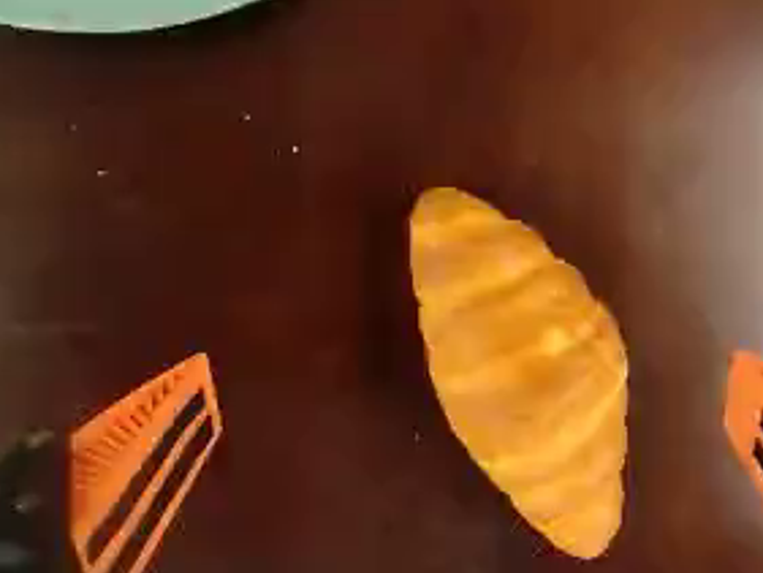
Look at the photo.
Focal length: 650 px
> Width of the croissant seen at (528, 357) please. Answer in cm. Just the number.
6.6
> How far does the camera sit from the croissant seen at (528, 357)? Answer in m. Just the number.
0.210
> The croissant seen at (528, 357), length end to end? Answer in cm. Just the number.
13.5
